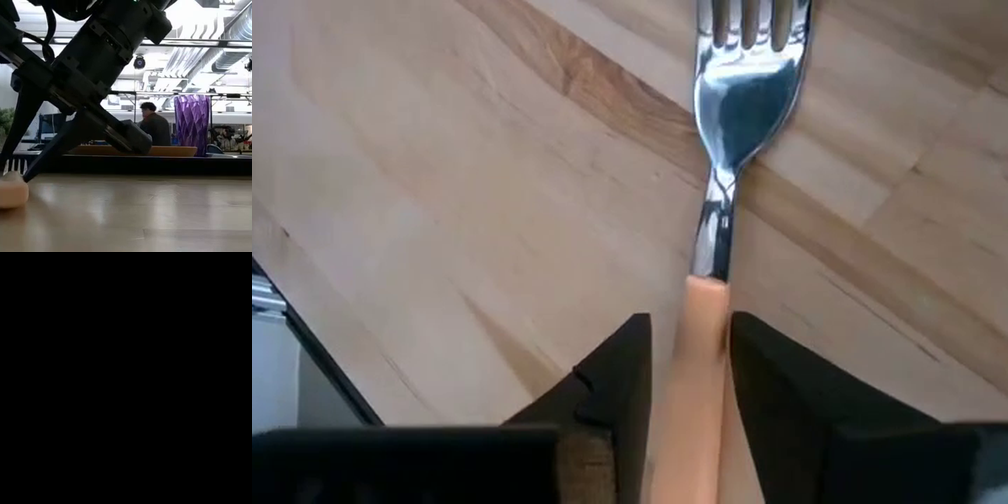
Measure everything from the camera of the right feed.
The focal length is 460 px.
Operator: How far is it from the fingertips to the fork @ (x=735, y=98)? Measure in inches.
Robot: The fork @ (x=735, y=98) is 2.1 in away.
